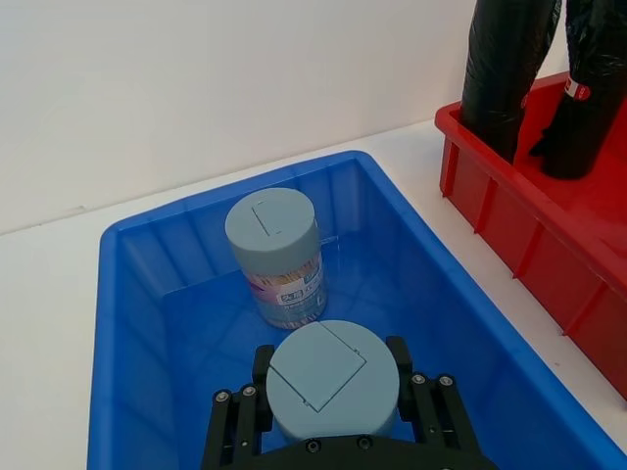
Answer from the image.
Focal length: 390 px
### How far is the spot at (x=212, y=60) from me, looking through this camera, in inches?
~12.2 in

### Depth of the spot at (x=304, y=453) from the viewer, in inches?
~5.1 in

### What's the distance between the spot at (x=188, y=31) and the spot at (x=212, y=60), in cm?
~2.7 cm

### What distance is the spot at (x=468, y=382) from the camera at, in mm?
~195 mm

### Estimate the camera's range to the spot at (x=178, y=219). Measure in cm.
~23.7 cm

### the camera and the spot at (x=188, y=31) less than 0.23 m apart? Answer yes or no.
no

